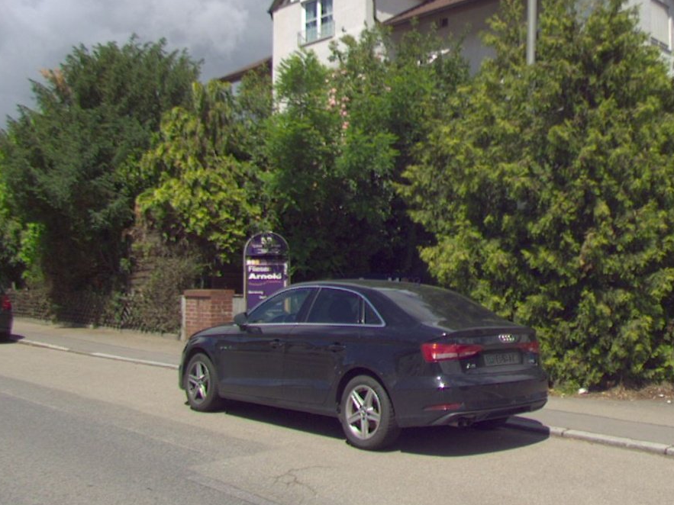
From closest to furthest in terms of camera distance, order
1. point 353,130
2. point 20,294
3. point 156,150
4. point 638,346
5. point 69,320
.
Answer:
point 638,346
point 353,130
point 156,150
point 69,320
point 20,294

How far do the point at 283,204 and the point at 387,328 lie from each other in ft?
31.6

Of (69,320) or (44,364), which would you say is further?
(69,320)

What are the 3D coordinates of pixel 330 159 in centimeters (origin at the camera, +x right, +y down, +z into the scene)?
(-12, -204, 1744)

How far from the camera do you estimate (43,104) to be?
21490 millimetres

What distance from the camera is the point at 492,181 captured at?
9.57 meters

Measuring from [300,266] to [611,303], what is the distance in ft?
33.9

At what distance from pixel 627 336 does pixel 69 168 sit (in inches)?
546

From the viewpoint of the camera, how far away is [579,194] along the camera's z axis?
332 inches

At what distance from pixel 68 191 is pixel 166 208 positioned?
2.74 meters

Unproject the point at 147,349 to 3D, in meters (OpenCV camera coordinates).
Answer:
(-3.68, 1.88, 15.83)

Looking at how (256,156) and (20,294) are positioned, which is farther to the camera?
(20,294)

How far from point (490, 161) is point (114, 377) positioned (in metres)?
6.32

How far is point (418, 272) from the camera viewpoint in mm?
21086

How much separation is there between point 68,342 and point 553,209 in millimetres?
12357

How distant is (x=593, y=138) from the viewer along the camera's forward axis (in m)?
8.66

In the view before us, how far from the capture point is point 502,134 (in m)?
9.35

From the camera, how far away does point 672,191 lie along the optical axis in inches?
340

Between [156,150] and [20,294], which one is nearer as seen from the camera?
[156,150]

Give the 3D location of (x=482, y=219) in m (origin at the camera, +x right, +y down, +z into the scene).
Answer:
(1.96, -0.43, 10.14)

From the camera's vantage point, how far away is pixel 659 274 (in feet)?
29.9

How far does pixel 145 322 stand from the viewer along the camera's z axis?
17.7 meters

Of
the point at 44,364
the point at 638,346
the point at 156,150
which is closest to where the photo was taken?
the point at 638,346
